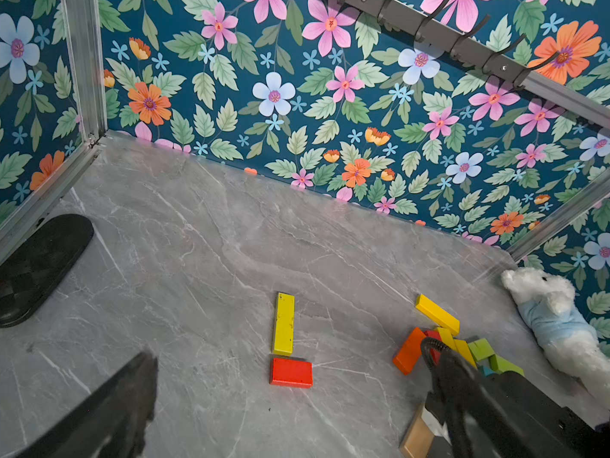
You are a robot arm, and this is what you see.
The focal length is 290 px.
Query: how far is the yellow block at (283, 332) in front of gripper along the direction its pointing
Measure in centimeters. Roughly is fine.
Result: Estimated 25 centimeters.
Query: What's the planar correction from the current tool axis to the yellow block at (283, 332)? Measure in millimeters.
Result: It's 29 millimeters left and 277 millimeters down.
